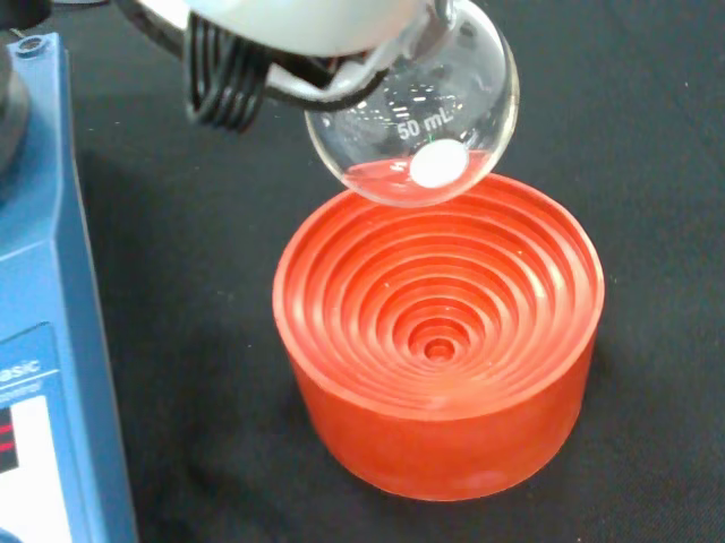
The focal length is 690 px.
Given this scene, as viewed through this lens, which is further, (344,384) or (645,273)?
(645,273)

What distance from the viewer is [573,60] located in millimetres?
353

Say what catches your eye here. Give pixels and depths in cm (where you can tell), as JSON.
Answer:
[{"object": "clear round-bottom flask", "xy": [414, 113]}, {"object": "red ribbed stand", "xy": [438, 339], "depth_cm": 22.8}]

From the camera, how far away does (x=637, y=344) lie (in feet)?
0.784

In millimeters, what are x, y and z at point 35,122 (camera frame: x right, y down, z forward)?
(-120, -55, 253)

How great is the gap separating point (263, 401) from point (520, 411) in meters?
0.095

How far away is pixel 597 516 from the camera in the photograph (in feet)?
0.662

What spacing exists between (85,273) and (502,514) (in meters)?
0.146

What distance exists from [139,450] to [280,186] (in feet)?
0.434

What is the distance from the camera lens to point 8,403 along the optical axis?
7.03 inches

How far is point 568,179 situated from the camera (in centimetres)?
29.6

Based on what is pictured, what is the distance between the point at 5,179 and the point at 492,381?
0.173 metres

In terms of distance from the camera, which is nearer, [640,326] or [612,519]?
[612,519]

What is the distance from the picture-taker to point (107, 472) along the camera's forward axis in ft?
0.568

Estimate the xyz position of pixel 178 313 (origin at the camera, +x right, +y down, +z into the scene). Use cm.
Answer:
(-7.2, 1.6, 26.6)

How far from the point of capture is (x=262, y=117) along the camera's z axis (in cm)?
34.5

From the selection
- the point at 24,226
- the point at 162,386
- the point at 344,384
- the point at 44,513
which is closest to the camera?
the point at 44,513

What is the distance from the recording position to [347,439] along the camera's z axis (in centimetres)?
19.8
